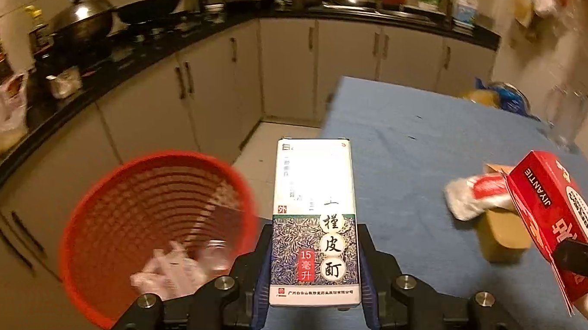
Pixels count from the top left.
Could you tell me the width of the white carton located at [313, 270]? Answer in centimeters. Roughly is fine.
3
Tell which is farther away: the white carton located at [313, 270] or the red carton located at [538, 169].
red carton
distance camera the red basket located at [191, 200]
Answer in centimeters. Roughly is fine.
30
